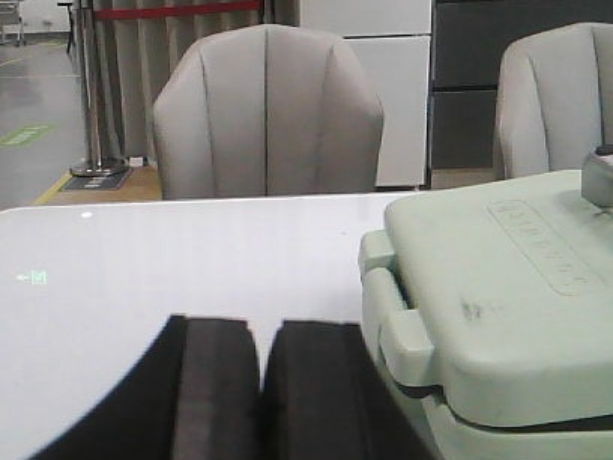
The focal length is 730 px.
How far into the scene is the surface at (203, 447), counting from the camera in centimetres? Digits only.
8.4
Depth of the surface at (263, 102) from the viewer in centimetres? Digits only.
162.6
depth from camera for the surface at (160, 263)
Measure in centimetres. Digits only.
74.0
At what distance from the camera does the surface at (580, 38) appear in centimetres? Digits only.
140.9
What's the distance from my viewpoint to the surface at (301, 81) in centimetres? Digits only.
160.0
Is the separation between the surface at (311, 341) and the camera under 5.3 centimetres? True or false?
False
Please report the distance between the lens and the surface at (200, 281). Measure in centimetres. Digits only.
69.8
